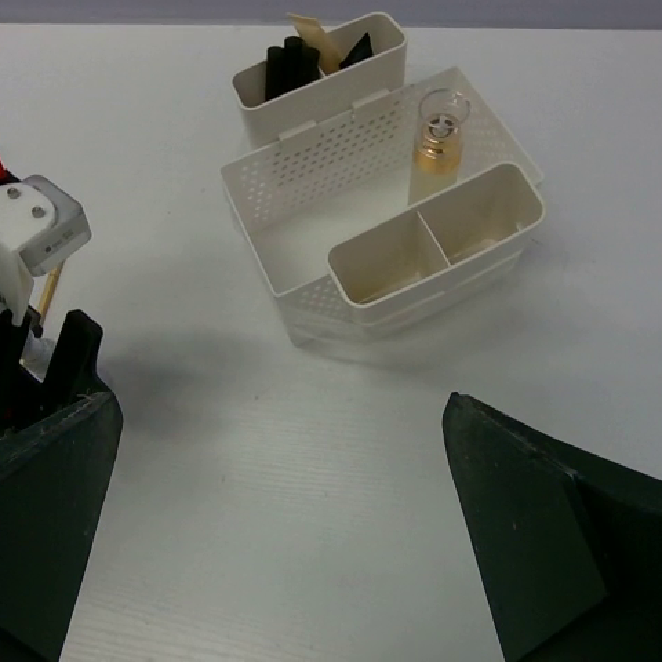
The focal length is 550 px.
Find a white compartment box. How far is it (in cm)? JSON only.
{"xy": [357, 265], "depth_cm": 35.1}
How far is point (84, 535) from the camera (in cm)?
12.4
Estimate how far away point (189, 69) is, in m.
0.577
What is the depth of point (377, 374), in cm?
42.9
